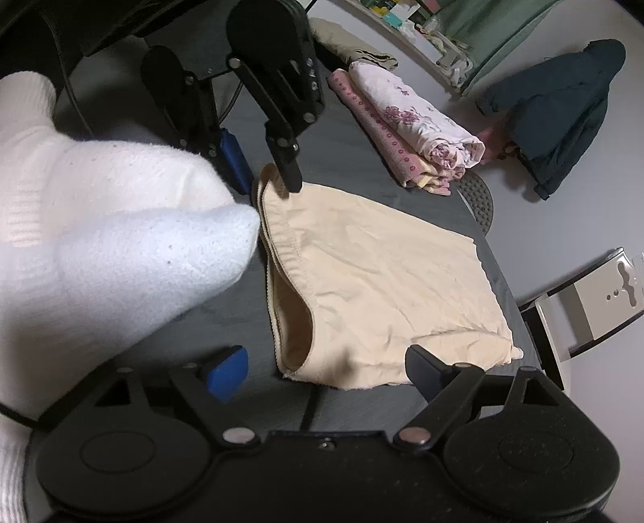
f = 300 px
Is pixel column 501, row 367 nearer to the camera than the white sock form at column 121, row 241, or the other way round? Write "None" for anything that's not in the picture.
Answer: The white sock form at column 121, row 241.
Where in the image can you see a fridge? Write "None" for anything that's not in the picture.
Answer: None
